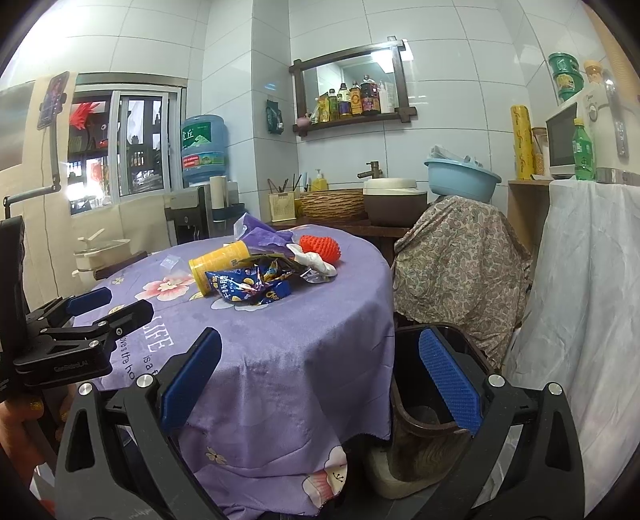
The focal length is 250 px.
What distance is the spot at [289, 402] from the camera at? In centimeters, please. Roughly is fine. about 25 cm
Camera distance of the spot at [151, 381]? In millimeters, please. about 65 mm
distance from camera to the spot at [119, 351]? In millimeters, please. about 236 mm
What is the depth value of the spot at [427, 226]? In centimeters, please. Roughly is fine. about 83 cm
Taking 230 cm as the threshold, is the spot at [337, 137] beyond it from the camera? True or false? false
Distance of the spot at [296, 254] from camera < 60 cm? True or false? true
